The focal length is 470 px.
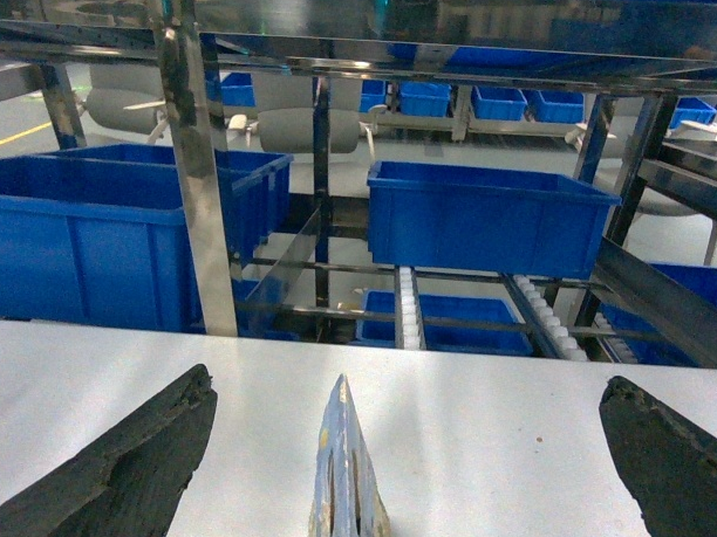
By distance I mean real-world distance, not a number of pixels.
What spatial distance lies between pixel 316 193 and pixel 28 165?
0.593 metres

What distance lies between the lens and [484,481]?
38.5cm

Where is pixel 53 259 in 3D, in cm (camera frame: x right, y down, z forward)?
(-38.1, -1.1, 59.0)

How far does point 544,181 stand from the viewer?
3.662ft

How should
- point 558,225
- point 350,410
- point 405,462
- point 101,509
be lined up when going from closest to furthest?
point 101,509 < point 350,410 < point 405,462 < point 558,225

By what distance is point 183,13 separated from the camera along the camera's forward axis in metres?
0.369

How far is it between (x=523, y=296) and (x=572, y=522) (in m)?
0.526

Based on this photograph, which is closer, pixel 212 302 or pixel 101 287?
pixel 212 302

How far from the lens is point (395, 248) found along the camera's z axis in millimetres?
922

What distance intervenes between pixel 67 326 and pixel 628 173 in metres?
1.106

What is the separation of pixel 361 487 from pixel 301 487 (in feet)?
0.489

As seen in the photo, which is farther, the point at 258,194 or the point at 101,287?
the point at 258,194

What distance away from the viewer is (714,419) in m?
0.451

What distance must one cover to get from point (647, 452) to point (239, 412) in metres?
0.414

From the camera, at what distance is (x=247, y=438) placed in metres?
0.422

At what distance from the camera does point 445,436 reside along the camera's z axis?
42.5 cm

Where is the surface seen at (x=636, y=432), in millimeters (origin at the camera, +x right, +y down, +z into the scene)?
(53, 31, 87)

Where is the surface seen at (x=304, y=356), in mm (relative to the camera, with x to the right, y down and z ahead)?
(-59, 97, 516)

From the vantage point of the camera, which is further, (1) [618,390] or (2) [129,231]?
(2) [129,231]

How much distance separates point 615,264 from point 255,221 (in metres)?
0.727

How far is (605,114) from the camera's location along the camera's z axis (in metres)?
1.030

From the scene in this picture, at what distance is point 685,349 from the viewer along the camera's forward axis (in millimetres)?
696

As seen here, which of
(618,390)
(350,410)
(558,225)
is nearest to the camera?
(618,390)
